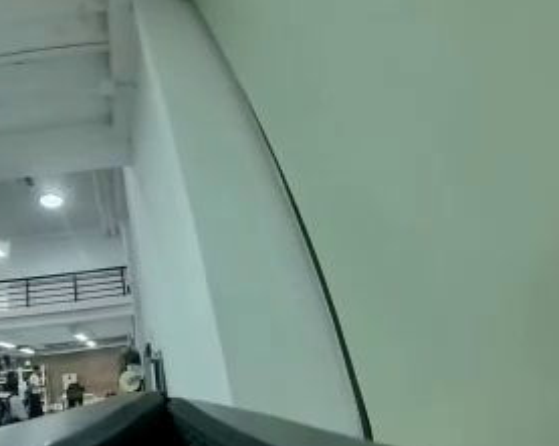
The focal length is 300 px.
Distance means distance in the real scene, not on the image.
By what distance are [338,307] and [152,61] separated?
2.517 feet

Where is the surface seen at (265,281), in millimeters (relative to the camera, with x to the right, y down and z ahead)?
(-24, 108, 570)

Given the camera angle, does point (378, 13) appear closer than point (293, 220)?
Yes

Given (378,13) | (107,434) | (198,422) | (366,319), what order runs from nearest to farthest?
(107,434), (198,422), (378,13), (366,319)

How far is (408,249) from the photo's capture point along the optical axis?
16.29 inches

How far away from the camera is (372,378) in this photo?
482 mm

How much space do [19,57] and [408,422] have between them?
188.0 centimetres

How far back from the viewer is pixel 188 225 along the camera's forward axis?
23.71 inches

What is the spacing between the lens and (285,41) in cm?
57.1

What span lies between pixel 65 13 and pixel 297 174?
1.305 metres

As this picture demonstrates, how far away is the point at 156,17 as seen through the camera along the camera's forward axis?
0.864m

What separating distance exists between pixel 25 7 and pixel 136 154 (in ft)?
2.920

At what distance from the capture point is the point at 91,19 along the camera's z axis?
107.7 centimetres

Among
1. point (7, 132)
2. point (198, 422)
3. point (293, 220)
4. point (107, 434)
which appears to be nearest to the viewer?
point (107, 434)

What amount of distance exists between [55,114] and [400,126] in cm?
179.4

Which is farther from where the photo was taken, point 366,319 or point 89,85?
point 89,85

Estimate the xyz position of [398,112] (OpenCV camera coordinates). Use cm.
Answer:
(15.6, -13.9, 39.8)

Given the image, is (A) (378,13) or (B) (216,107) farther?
(B) (216,107)

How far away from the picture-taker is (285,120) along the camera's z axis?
0.628 meters

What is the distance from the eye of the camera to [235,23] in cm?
73.0

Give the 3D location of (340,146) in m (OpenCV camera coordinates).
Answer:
(0.099, -0.121, 0.506)

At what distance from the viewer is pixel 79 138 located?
153.8 centimetres

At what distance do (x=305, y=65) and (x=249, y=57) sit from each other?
0.235 m
